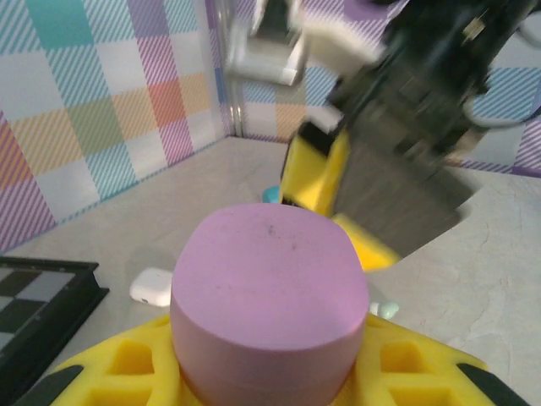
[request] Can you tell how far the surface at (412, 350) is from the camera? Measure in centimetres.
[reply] About 6.7 cm
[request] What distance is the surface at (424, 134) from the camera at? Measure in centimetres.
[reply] About 13.4 cm
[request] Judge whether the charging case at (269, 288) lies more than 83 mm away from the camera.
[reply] No
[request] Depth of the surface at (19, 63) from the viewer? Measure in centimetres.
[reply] About 48.4 cm
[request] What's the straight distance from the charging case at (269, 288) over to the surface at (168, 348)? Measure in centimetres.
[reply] About 2.5 cm
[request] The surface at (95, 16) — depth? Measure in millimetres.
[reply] About 561 mm
